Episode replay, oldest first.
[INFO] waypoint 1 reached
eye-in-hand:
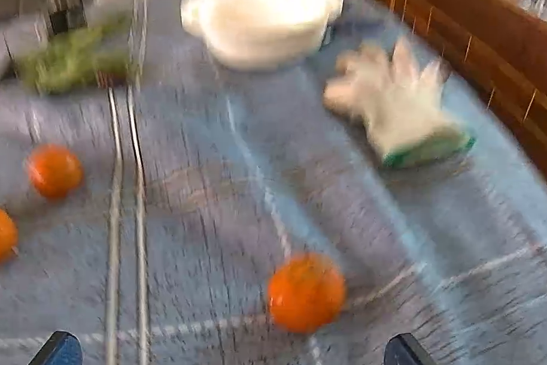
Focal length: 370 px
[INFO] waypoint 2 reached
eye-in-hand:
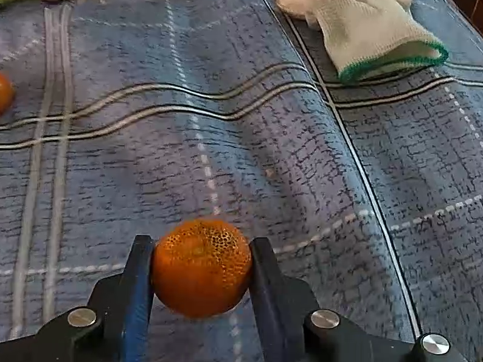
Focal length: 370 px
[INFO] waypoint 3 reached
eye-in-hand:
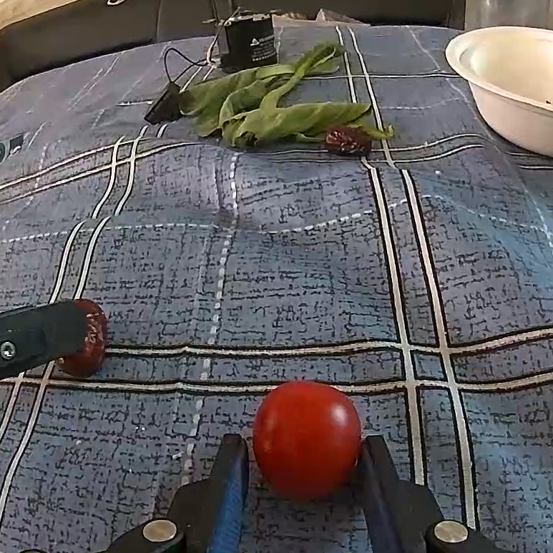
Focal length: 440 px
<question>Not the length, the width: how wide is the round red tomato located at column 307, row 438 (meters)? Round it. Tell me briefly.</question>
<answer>Just about 0.03 meters.</answer>
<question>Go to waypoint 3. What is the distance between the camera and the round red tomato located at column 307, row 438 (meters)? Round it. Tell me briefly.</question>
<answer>About 0.11 meters.</answer>
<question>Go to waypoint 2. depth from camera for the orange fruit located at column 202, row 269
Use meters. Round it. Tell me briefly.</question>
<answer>0.10 meters.</answer>
